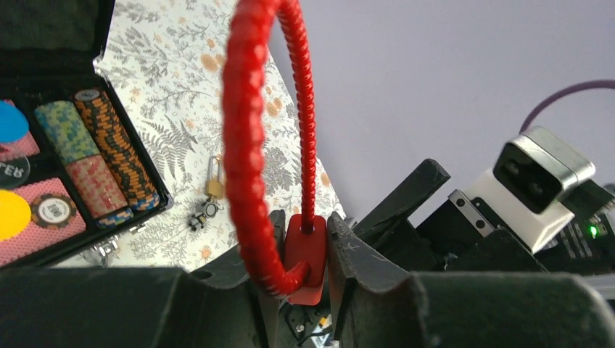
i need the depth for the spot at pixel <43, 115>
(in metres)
0.340 metres

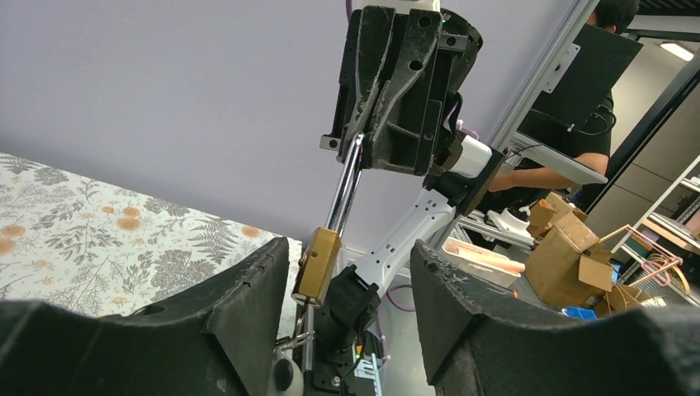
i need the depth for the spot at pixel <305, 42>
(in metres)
0.687 metres

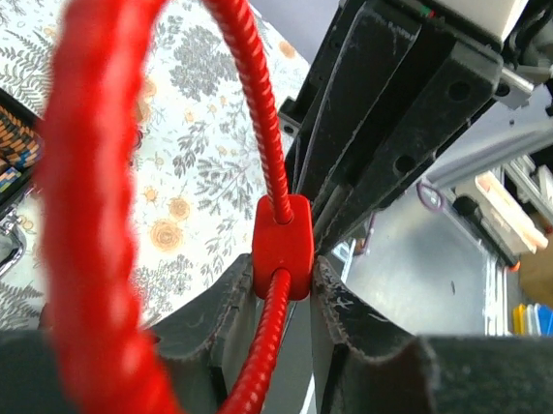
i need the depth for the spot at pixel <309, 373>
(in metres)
0.528 metres

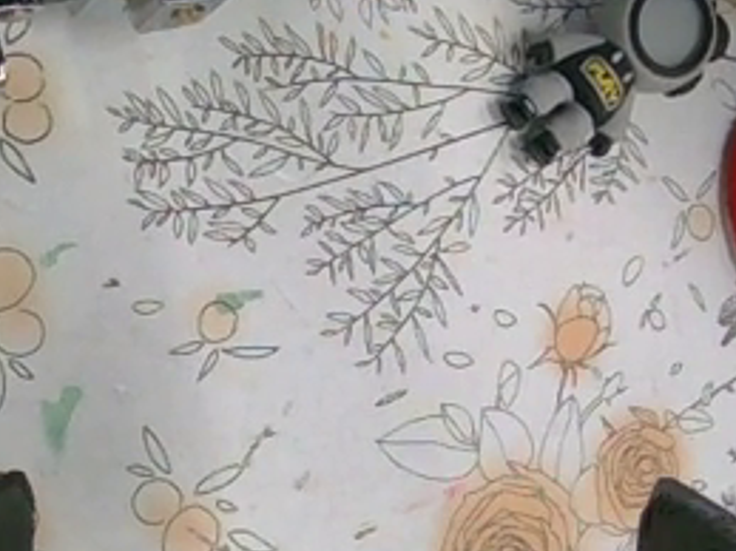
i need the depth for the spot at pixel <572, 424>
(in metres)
0.283 metres

